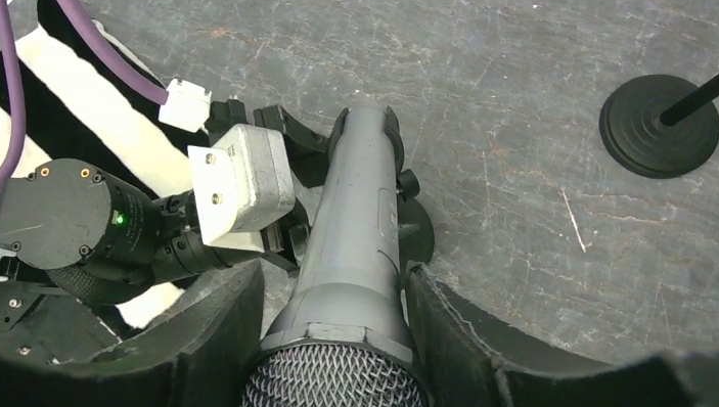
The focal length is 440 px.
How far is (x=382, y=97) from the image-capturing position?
506 mm

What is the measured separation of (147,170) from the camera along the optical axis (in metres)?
0.464

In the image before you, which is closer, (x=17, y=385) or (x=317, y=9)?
(x=17, y=385)

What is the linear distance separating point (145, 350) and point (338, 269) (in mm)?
64

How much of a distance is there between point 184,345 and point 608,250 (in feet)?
1.531

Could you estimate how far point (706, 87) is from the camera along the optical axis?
396mm

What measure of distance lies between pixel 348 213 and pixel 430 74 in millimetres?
386

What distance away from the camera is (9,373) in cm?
3.4

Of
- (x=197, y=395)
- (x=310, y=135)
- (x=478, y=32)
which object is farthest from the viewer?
(x=478, y=32)

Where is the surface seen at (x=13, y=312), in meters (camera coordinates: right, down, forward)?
(-0.376, 0.118, 0.457)

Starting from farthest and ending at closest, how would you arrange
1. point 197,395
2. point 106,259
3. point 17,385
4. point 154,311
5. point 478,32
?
point 478,32, point 154,311, point 106,259, point 197,395, point 17,385

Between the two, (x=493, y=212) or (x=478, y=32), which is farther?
(x=478, y=32)

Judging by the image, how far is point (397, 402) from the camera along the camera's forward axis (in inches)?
3.58

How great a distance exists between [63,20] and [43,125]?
0.126m

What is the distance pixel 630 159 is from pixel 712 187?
0.289 feet

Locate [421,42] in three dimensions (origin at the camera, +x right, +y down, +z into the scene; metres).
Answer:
(0.071, -0.185, 0.519)

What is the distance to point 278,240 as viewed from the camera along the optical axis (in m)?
0.251

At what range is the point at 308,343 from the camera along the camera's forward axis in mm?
99

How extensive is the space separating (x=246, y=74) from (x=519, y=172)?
32.8 cm

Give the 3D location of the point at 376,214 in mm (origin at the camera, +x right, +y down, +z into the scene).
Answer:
(6, 4, 165)

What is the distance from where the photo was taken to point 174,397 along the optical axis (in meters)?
0.059

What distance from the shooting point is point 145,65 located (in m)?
0.531

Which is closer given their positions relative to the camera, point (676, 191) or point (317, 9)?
point (676, 191)
